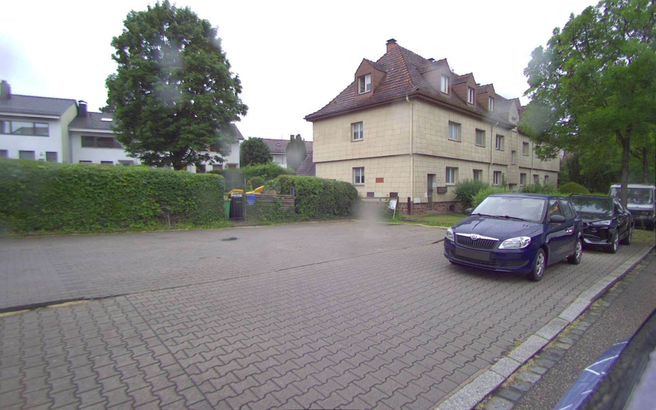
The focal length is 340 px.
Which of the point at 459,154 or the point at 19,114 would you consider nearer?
the point at 459,154

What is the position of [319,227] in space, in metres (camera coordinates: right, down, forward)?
(-0.15, 0.99, 13.35)

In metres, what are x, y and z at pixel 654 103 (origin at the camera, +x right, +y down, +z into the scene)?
(10.60, -3.02, 10.86)

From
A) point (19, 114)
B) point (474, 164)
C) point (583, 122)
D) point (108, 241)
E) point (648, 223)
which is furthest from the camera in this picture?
point (19, 114)

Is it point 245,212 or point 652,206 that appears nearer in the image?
point 245,212

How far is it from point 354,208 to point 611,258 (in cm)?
1164

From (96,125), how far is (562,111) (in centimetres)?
4271

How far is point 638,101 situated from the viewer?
11448mm

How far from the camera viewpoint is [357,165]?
68.4 ft

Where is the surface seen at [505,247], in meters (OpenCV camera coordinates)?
(2.99, 0.73, 5.59)

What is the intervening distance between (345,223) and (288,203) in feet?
9.03

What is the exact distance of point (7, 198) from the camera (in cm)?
913

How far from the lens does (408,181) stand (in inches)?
716

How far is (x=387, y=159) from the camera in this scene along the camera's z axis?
755 inches

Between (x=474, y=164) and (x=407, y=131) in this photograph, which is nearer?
(x=407, y=131)

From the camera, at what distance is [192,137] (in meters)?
25.8

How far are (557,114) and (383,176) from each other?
28.2ft

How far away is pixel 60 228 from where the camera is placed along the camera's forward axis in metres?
9.99

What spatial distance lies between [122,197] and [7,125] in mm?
32247

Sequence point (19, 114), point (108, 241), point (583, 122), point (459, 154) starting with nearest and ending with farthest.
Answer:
point (108, 241) → point (583, 122) → point (459, 154) → point (19, 114)

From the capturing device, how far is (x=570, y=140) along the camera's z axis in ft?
44.8

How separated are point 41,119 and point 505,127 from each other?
4187cm

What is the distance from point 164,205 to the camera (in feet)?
39.4
